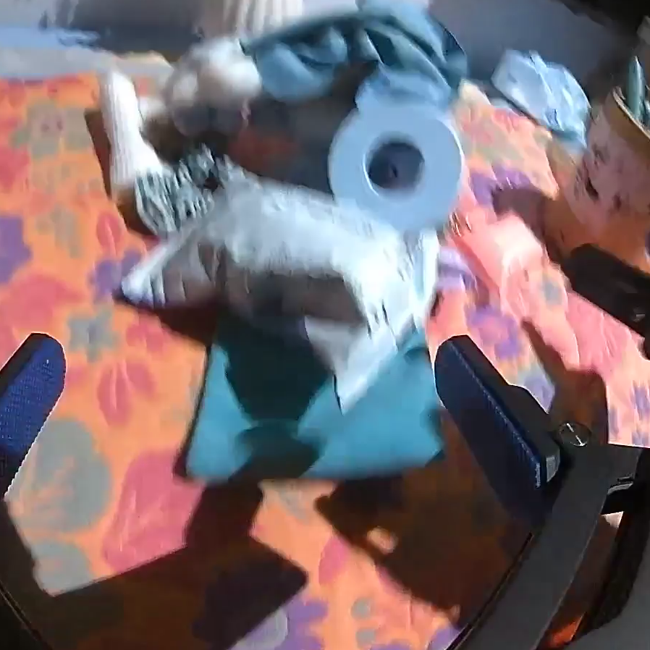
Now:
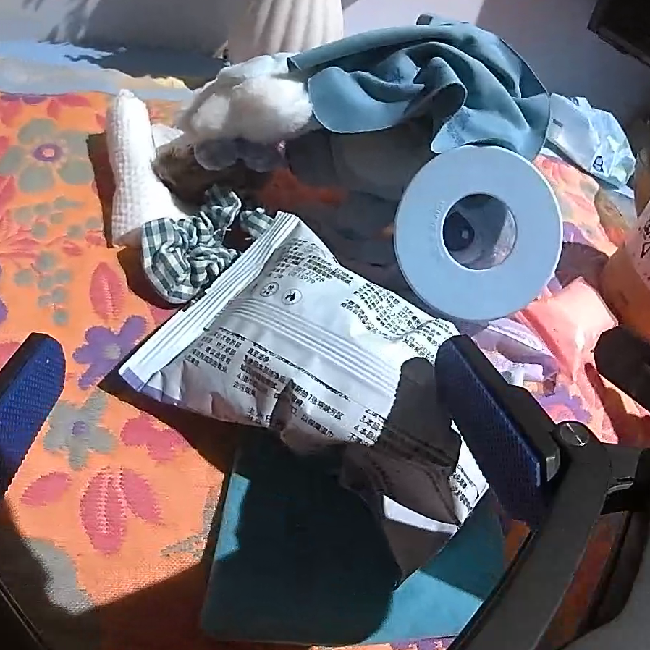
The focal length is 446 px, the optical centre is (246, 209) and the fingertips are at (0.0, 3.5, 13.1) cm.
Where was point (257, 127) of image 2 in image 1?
[220, 98]
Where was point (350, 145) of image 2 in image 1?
[299, 108]
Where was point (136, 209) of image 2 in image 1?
[129, 167]
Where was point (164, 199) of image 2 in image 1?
[151, 157]
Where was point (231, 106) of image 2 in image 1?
[199, 82]
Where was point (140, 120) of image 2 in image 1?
[128, 95]
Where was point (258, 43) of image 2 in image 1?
[227, 19]
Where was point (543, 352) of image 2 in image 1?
[467, 269]
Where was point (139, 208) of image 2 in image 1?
[131, 166]
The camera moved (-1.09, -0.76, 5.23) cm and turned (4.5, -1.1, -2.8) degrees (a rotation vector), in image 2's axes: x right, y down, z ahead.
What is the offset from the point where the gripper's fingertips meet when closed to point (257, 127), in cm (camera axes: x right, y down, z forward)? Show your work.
In image 1: (220, 98)
Lens distortion: small
With the camera's turn undone = (220, 98) rotated by (-4.5, 1.1, 2.8) degrees = (233, 134)
Disparity in x = 233 - 257 = -24 px
Pixels from centre = 233 - 246 = -13 px
Depth = (focal length × move right - pixels from centre × move ahead) / disparity = (446 × (-1.09) - (-13) × 5.23) / (-24) = (-486.14 - (-67.99)) / (-24) = -418.15 / (-24) = 17.4 cm
Right of the camera = (x - centre x) × depth / focal length = (257 - 246) × 17.4 / 446 = 0.4 cm
Down from the camera = (y - centre y) × depth / focal length = (127 - 209) × 17.4 / 446 = -3.2 cm
Offset = (right, down, depth) - fingertips = (0.4, -3.2, 17.4) - (0.0, 3.5, 13.1) = (0.4, -6.7, 4.3) cm
Would the fingertips close on that exact spot? no
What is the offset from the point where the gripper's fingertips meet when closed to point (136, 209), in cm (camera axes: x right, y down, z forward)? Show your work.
In image 1: (129, 167)
Lens distortion: too large to triangulate
Estimated depth ≈ 19.6 cm
Right of the camera = (x - centre x) × depth / focal length = (136 - 246) × 19.6 / 446 = -4.8 cm
Down from the camera = (y - centre y) × depth / focal length = (209 - 209) × 19.6 / 446 = 0.0 cm
Offset = (right, down, depth) - fingertips = (-4.8, 0.0, 19.6) - (0.0, 3.5, 13.1) = (-4.8, -3.5, 6.5) cm
Would the fingertips close on that exact spot? no
